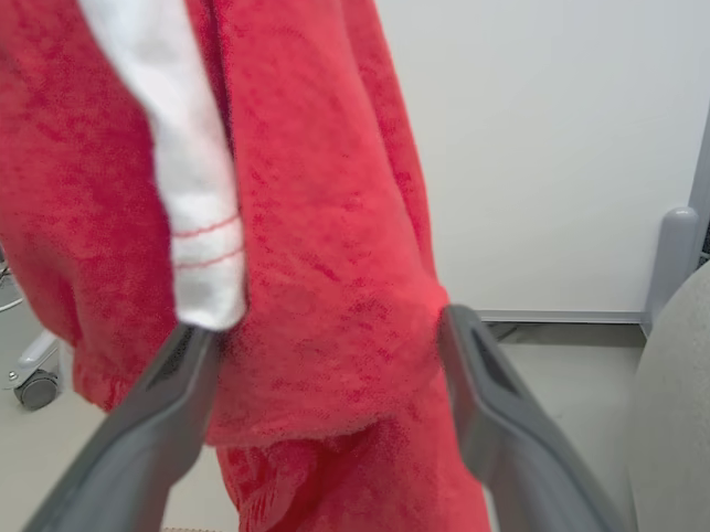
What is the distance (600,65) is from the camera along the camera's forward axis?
2.011 ft

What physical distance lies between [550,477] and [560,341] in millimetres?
839

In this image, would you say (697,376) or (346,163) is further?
(697,376)

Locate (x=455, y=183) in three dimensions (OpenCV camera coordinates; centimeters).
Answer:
(12.8, -10.7, 71.4)

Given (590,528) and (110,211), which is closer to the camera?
(590,528)

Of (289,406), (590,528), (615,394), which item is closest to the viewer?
(590,528)

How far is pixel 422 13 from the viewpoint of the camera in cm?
61.6

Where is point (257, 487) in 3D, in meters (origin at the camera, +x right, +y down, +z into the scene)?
(-0.031, 0.070, 0.167)

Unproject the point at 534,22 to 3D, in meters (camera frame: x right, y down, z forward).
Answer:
(0.194, -0.265, 0.602)

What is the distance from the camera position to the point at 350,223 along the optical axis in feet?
0.322

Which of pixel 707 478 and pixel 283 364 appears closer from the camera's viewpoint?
pixel 283 364

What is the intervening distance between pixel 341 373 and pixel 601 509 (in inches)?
2.09

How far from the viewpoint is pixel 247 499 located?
169 millimetres

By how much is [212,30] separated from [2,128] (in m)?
0.043

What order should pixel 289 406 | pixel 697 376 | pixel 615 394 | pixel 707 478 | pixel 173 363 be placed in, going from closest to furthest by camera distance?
pixel 173 363 < pixel 289 406 < pixel 707 478 < pixel 697 376 < pixel 615 394

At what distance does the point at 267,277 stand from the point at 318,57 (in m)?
0.039

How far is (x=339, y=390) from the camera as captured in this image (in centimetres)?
10.7

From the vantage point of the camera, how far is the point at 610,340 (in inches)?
32.93

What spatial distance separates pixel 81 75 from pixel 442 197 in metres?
0.654

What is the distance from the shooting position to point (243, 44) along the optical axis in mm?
91

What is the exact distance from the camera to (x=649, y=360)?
0.480 m

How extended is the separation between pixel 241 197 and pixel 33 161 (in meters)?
0.040

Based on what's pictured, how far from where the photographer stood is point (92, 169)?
10.0 centimetres
